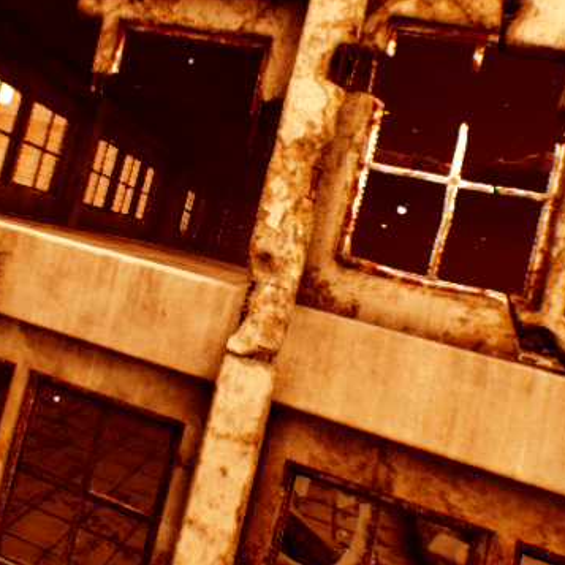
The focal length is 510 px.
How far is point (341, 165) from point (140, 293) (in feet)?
5.87

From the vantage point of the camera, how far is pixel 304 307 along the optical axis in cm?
367

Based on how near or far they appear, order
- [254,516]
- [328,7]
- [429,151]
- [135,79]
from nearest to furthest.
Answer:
[328,7] < [254,516] < [135,79] < [429,151]

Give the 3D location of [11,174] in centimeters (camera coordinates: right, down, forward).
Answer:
(-429, -170, 739)

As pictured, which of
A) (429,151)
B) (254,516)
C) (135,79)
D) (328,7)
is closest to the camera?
(328,7)

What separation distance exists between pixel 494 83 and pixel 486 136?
13.7 feet

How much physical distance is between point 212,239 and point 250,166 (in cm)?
588

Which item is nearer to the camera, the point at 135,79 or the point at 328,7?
the point at 328,7

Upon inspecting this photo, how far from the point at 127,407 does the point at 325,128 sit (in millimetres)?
2598

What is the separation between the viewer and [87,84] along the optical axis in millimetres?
8496

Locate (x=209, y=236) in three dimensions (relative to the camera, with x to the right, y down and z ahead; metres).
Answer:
(-2.82, -1.81, 18.95)

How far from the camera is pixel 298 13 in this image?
376 cm

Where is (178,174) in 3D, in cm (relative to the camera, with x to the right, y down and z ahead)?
(-301, -310, 1392)

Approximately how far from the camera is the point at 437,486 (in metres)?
3.72

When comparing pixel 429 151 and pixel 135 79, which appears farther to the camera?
pixel 429 151

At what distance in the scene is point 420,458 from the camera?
372cm

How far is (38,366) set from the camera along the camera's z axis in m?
4.02

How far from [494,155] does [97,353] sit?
17067 millimetres

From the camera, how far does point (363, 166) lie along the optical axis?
3.79 m

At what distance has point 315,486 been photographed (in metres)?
8.75

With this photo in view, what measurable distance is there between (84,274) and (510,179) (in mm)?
7919

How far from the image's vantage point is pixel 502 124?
1479 cm

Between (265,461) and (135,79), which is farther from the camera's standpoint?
(135,79)
